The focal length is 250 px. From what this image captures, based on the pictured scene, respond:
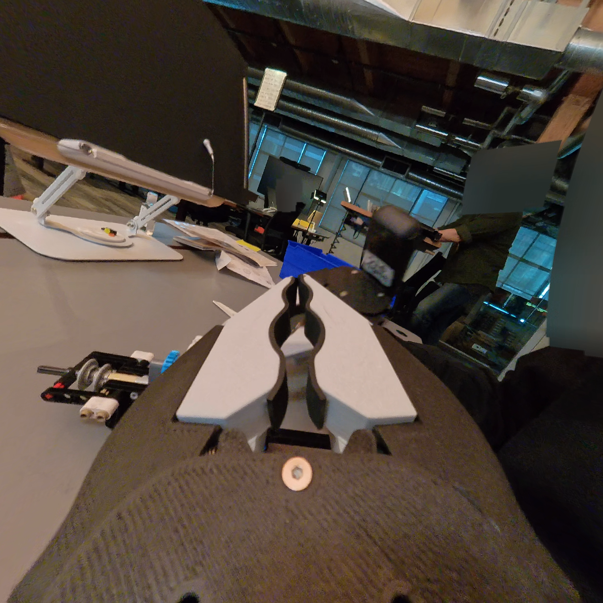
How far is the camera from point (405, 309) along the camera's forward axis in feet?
7.963

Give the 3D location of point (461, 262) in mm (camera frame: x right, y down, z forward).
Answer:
(1196, -295, 1895)

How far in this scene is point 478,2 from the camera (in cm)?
191.9

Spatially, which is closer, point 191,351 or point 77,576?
point 77,576

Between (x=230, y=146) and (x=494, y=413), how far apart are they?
24.30 inches

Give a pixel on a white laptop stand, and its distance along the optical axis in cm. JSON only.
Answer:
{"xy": [88, 241], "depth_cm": 39.1}

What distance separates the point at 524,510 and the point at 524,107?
11.672ft

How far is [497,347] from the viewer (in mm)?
4266

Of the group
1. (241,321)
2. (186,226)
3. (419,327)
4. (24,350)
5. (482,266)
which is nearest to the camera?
(241,321)

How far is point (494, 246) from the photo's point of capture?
1791mm

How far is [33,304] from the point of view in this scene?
23.5 cm

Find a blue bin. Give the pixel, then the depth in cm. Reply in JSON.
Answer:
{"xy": [306, 258], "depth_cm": 64.1}

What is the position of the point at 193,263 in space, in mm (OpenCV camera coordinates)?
(-219, -77, 513)

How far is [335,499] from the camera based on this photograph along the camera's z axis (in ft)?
0.153

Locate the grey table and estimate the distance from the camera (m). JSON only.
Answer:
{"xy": [98, 310], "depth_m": 0.266}

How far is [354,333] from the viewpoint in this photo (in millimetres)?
92

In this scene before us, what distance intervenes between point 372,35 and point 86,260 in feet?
10.886

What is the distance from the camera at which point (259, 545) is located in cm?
4.1

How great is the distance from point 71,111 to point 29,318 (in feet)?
0.735

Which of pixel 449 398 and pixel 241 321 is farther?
pixel 241 321
